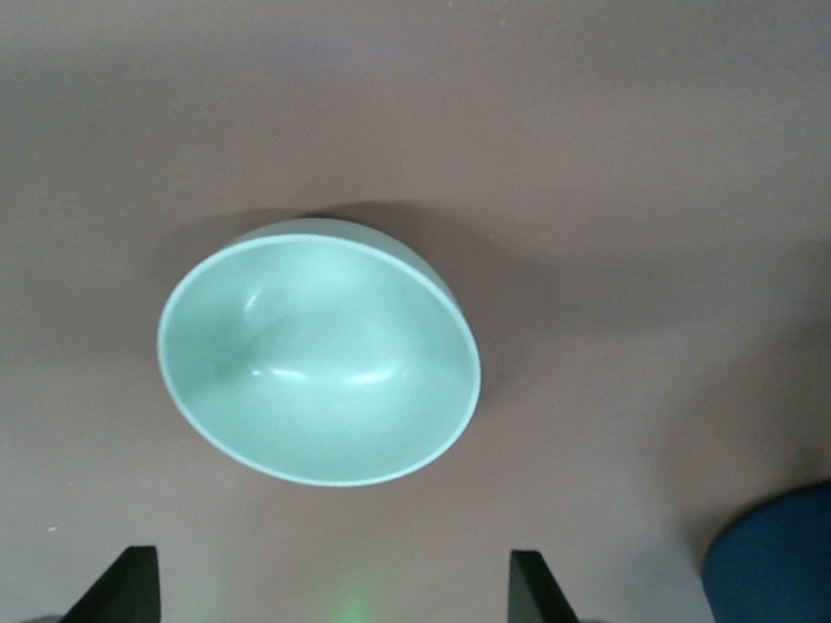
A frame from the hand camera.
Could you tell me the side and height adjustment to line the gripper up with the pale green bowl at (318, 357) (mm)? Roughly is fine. 18 left and 38 up
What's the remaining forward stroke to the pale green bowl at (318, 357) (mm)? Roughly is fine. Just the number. 141
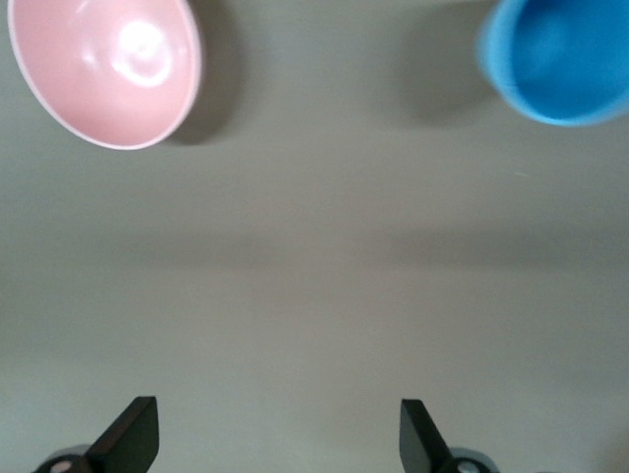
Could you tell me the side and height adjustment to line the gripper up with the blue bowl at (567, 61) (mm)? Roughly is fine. 186 right and 178 up
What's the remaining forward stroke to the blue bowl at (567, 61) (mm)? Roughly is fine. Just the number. 133
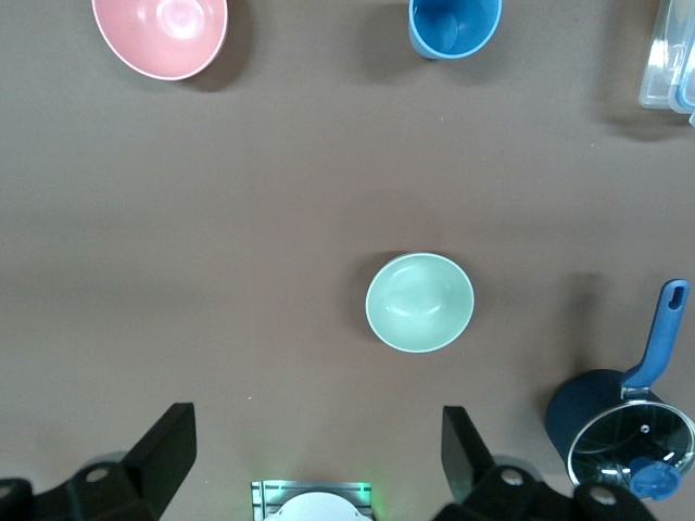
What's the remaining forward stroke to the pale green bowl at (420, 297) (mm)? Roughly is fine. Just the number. 401
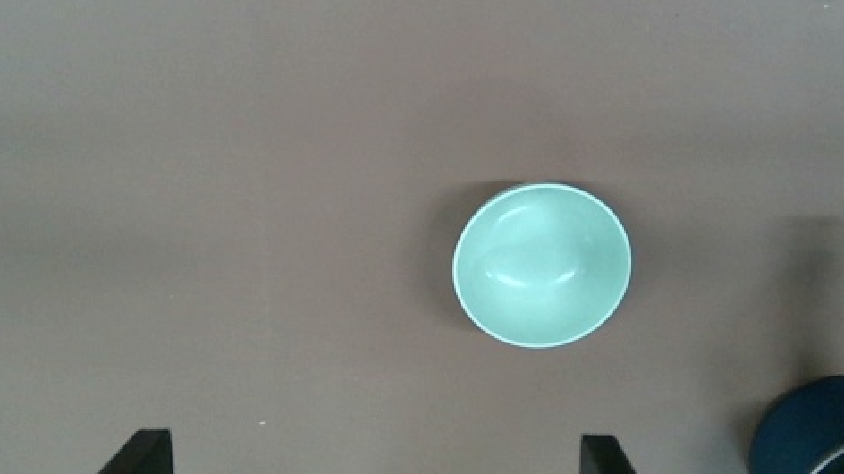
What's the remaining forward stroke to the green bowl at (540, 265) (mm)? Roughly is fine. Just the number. 401
